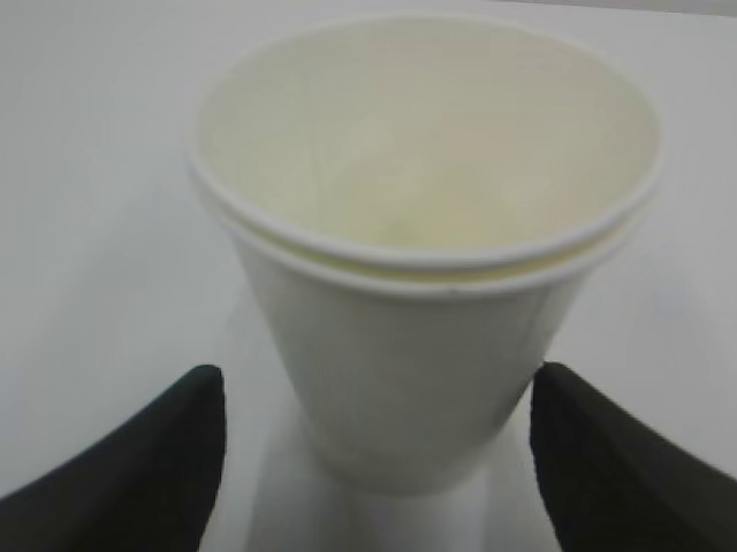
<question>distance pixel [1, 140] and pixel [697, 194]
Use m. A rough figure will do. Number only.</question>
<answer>0.29</answer>
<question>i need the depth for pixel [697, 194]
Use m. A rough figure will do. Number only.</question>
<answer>0.22</answer>
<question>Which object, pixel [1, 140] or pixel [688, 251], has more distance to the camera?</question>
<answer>pixel [1, 140]</answer>
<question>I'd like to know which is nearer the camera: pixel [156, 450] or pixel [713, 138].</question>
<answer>pixel [156, 450]</answer>
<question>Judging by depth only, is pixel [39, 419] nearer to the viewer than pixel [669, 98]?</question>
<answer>Yes</answer>
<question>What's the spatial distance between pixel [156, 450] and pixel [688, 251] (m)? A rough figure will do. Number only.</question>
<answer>0.19</answer>
